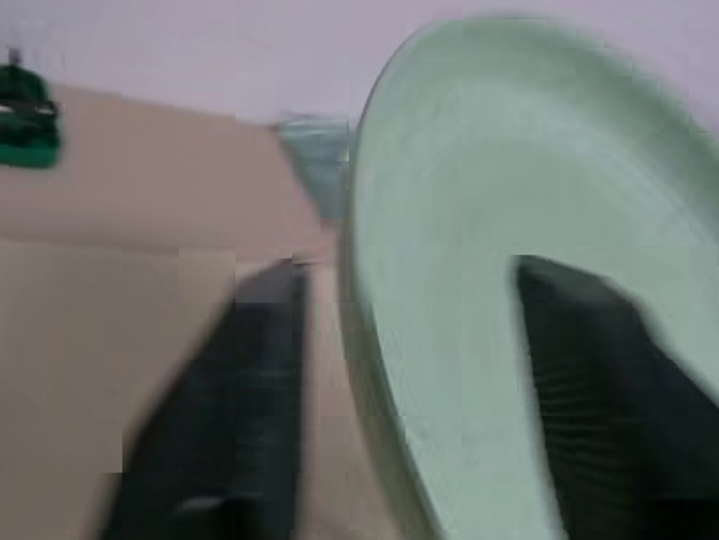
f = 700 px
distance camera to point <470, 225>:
17.8 centimetres
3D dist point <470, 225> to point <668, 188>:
10.4 centimetres
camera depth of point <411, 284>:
15.4 centimetres
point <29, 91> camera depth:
46.2 centimetres
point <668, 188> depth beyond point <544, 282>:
14.8 centimetres
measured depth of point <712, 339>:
22.9 centimetres
